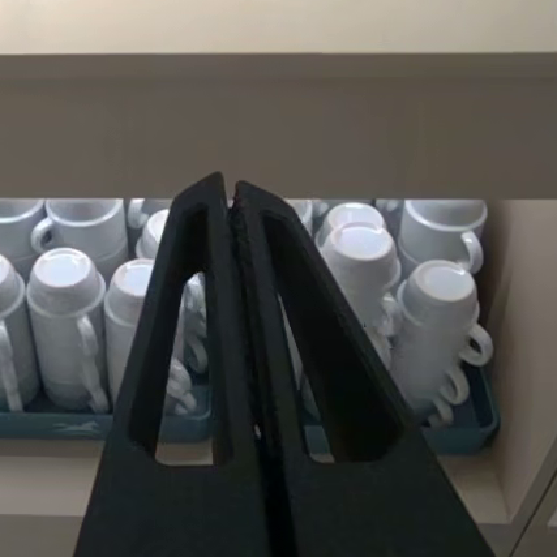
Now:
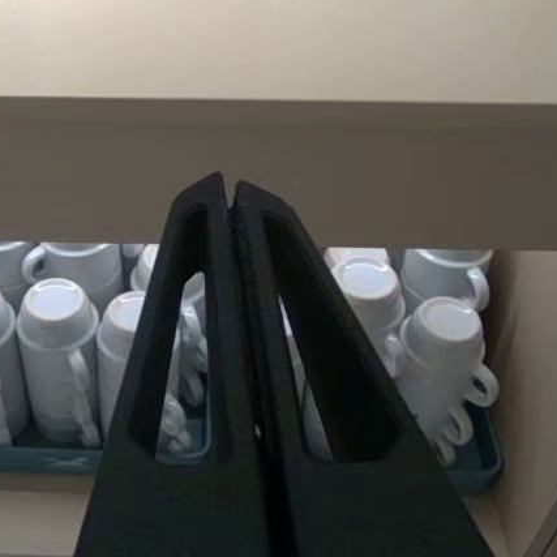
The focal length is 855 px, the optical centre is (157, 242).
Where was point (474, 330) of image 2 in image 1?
[468, 291]
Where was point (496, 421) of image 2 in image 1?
[491, 380]
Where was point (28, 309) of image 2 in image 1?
[37, 277]
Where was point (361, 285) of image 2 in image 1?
[358, 247]
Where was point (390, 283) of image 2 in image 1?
[386, 245]
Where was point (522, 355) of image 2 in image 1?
[515, 310]
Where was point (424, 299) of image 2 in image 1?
[419, 262]
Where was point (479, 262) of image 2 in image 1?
[473, 226]
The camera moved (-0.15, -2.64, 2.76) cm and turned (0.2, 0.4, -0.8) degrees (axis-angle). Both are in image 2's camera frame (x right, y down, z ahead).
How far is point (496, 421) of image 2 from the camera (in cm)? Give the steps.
Same point in image 1: (491, 380)
Lens distortion: small
Without the rotation = (491, 380) rotated by (-0.2, -0.4, 0.8) degrees = (482, 387)
Shift in y = 387 - 421 = -34 px
Pixels from centre = 387 - 242 = 145 px
Depth = (focal length * move down - pixels from centre * move ahead) / shift = (855 * (-2.64) - 145 * 2.76) / (-34) = (-2257.2 - 400.2) / (-34) = -2657.4 / (-34) = 78.2 cm
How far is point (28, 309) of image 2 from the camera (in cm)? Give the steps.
Same point in image 1: (37, 277)
Lens distortion: small
Without the rotation = (37, 277) rotated by (-0.2, -0.4, 0.8) degrees = (30, 278)
Shift in y = 278 - 309 = -31 px
Pixels from centre = 278 - 242 = 36 px
Depth = (focal length * move down - pixels from centre * move ahead) / shift = (855 * (-2.64) - 36 * 2.76) / (-31) = (-2257.2 - 99.36) / (-31) = -2356.56 / (-31) = 76.0 cm
